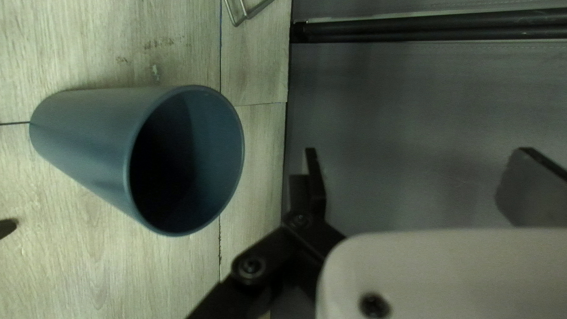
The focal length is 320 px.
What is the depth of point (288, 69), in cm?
51.8
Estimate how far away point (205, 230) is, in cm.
42.3
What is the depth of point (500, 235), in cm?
8.1
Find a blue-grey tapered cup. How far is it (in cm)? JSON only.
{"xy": [82, 136], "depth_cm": 18.2}
